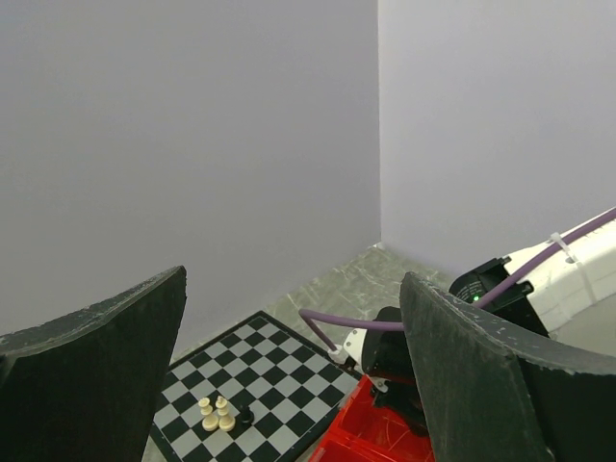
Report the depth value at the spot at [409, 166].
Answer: 96.7 centimeters
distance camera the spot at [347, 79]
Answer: 88.1 centimeters
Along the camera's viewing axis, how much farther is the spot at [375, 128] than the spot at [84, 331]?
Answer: 90.4 centimeters
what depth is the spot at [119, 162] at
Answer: 61.4 centimeters
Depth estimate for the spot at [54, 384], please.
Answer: 7.2 centimeters
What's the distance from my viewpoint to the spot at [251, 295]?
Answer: 87.2 centimeters
